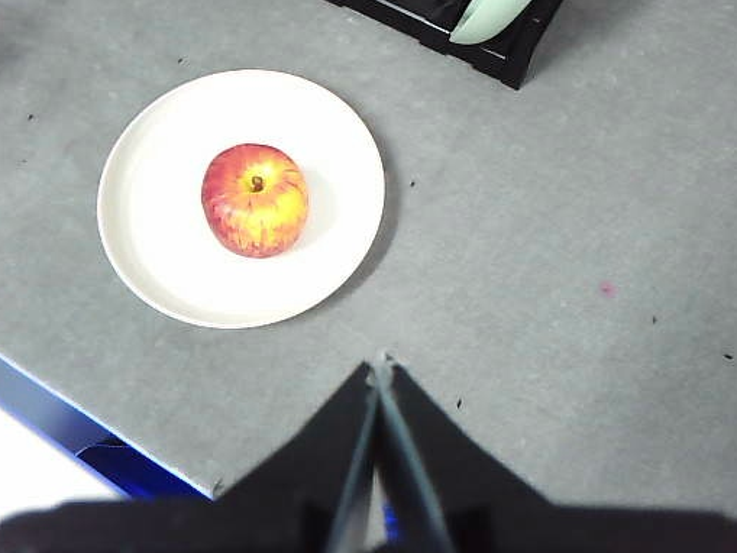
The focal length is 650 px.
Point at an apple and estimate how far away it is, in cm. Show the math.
Location: (254, 187)
Edges: (254, 144), (254, 256)
Apparent span = 256 - 144 = 112 px
True span ≈ 7.4 cm
Depth = focal length * true span / apparent span = 650 * 7.4 / 112 = 42.9 cm
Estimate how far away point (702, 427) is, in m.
0.427
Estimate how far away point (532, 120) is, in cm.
50.7
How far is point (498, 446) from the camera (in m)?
0.422
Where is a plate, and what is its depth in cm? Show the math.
Location: (164, 251)
Edges: (97, 212), (384, 186)
Apparent span = sqrt((384 - 97)^2 + (212 - 186)^2) = 288 px
True span ≈ 19.9 cm
Depth = focal length * true span / apparent span = 650 * 19.9 / 288 = 44.9 cm
